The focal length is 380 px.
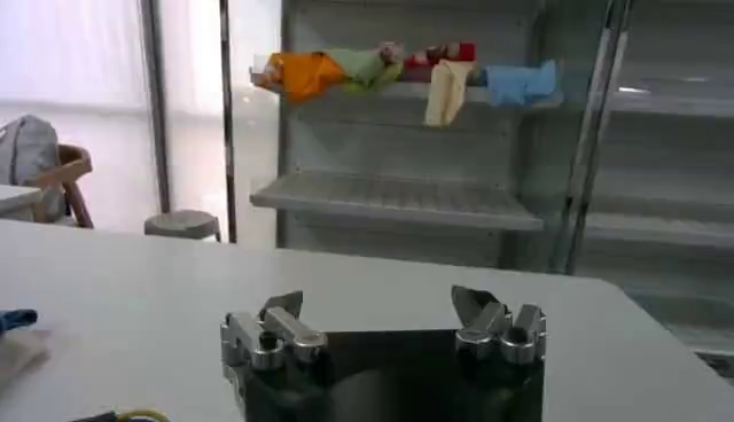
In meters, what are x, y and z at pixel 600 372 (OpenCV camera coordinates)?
(0.235, 0.158, 0.386)

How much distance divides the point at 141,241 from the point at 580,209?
101.5cm

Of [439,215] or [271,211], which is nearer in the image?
[439,215]

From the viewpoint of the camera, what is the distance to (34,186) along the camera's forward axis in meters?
1.281

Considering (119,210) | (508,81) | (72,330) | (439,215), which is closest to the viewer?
(72,330)

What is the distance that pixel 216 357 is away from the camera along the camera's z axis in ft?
1.220

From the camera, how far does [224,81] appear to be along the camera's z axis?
1.004 meters

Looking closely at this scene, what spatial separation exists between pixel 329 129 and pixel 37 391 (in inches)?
49.73

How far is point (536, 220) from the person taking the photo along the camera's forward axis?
114.3cm

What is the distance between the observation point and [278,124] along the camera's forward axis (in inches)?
58.31

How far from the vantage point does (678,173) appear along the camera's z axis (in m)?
1.381

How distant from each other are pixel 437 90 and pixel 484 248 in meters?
0.717

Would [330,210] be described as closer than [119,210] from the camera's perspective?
Yes

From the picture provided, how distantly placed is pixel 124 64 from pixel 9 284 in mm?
1634

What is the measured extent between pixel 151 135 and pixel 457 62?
1489 millimetres

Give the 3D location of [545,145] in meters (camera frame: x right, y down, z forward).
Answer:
(0.559, -0.235, 1.216)

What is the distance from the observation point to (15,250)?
567mm

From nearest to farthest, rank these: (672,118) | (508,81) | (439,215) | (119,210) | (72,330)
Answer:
(72,330) → (508,81) → (439,215) → (672,118) → (119,210)

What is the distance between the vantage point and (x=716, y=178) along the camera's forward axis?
54.17 inches

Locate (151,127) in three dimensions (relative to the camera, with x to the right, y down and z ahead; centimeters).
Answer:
(-103.9, -42.7, 178.3)

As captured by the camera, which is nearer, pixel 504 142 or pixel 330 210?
pixel 330 210

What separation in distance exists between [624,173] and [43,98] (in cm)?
258.8

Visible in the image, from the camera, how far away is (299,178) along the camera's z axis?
1.422 meters
